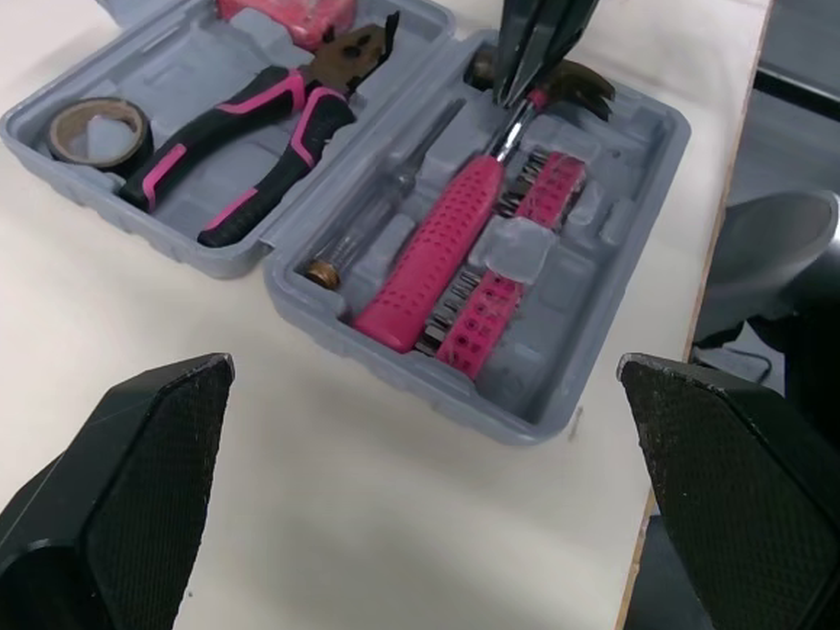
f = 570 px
<question>With the gripper opened to 66 mm, will the tape roll fit between the fingers?
Options: Yes | No</question>
<answer>Yes</answer>
<question>From the pliers at 315,89, how far is the tape roll at 71,122?
Options: 64 mm | 105 mm</question>
<answer>105 mm</answer>
